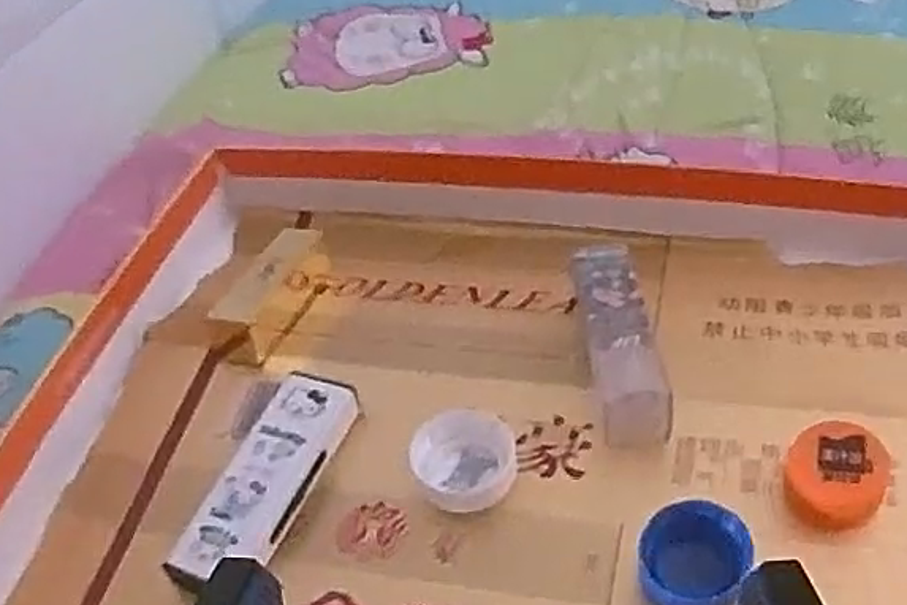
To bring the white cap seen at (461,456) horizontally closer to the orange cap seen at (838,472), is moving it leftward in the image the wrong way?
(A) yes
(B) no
(A) yes
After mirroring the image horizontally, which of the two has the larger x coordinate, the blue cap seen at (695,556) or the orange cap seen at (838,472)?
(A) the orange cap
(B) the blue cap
(B) the blue cap
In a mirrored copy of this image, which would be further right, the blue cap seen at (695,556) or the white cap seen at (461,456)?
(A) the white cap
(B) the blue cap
(A) the white cap
